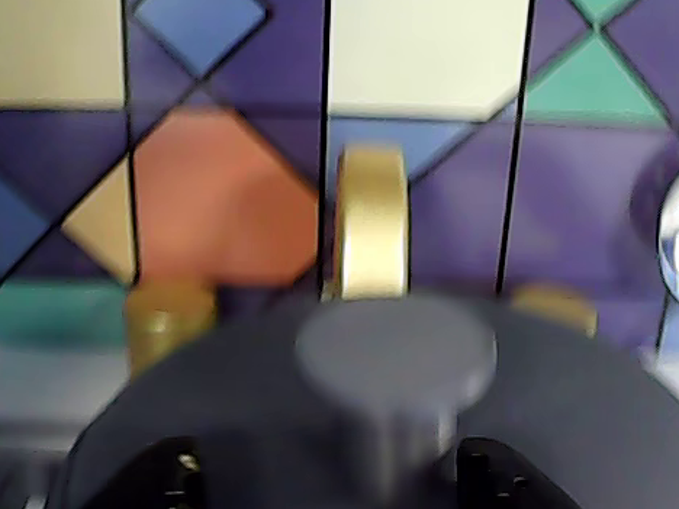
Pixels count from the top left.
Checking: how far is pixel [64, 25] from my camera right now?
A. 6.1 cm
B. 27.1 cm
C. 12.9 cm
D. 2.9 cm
B

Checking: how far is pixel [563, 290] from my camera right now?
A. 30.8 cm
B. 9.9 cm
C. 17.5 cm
A

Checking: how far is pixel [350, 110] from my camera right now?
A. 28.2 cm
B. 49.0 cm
A

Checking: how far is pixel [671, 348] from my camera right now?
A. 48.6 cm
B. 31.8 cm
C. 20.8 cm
B

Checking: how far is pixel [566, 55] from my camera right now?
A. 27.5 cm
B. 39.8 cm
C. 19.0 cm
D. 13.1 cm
A

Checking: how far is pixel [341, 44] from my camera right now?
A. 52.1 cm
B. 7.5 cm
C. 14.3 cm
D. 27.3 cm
D

